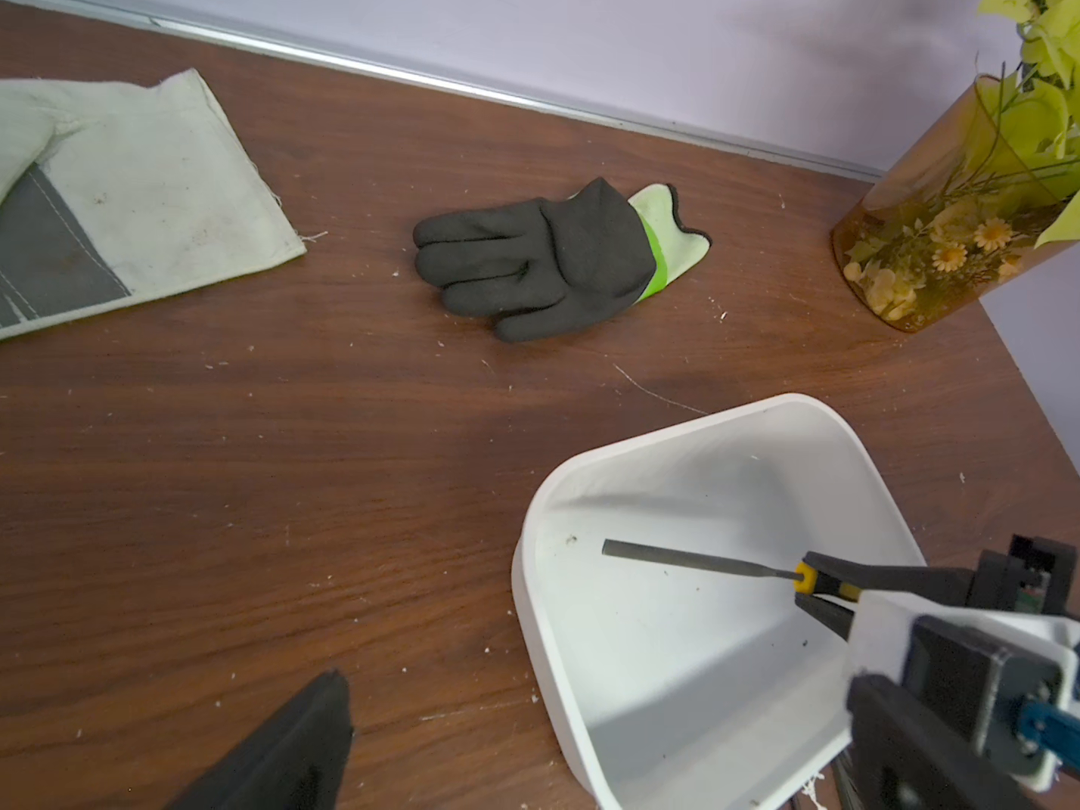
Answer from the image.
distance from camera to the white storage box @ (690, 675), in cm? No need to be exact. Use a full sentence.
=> The white storage box @ (690, 675) sits 29 centimeters from the camera.
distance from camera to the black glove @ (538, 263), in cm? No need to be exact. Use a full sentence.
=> The black glove @ (538, 263) sits 35 centimeters from the camera.
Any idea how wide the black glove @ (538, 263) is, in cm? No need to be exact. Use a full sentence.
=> The real width of the black glove @ (538, 263) is roughly 10 centimeters.
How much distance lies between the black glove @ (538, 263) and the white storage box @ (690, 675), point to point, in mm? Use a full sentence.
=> The vector from the black glove @ (538, 263) to the white storage box @ (690, 675) has a length of 256 millimeters.
